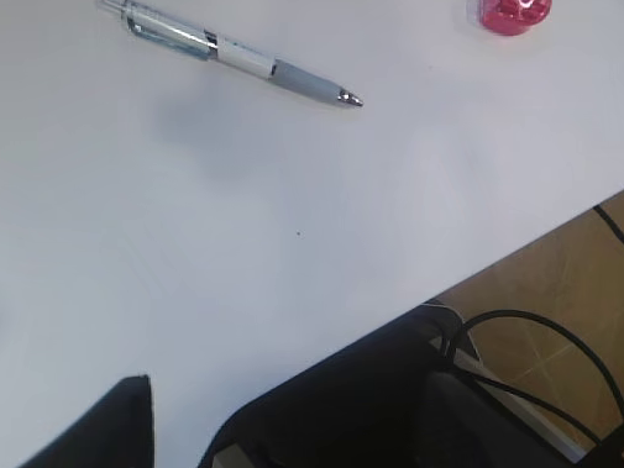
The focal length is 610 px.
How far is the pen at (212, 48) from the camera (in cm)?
32.7
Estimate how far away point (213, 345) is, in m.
0.327
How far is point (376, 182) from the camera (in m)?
0.355
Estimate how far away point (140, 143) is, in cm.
32.3
